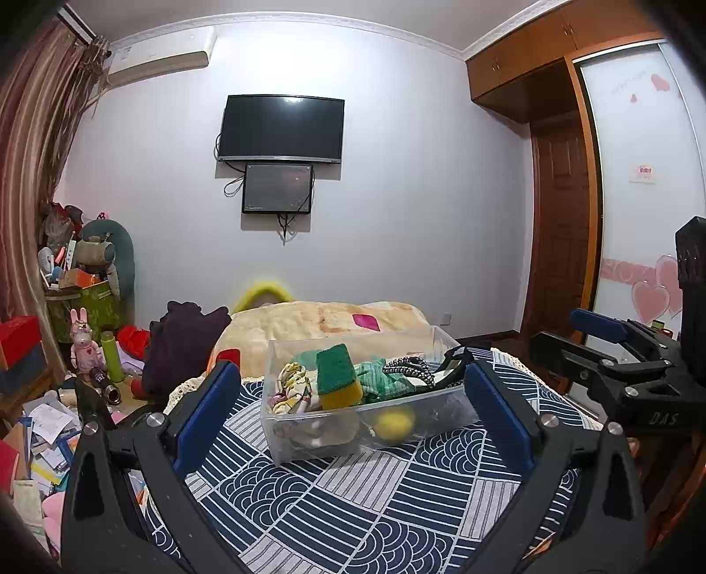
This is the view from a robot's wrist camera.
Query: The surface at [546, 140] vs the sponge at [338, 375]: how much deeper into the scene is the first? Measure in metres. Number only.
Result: 1.47
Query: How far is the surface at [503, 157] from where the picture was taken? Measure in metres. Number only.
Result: 1.89
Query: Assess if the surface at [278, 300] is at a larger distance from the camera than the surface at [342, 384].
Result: Yes.
